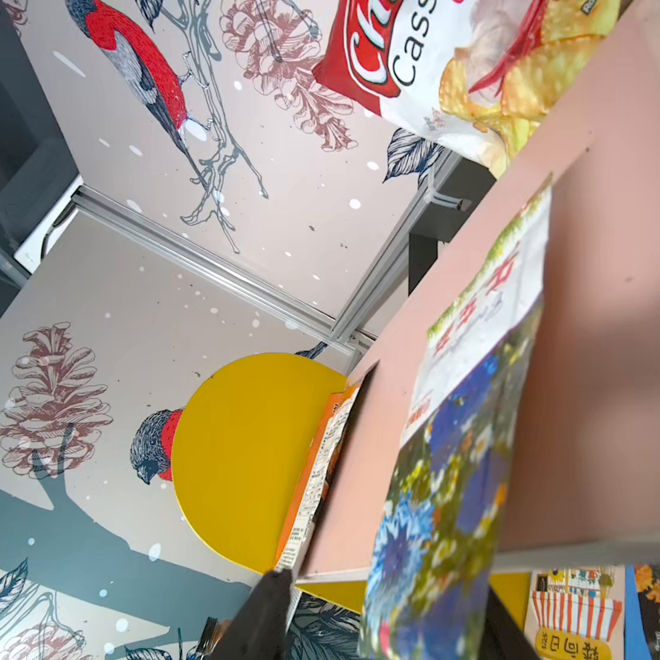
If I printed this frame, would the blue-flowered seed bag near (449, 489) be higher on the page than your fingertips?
Yes
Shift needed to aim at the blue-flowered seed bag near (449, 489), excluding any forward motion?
Right: 1.9 centimeters, up: 1.8 centimeters
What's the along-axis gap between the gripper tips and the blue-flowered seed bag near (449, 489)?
1.1 centimeters
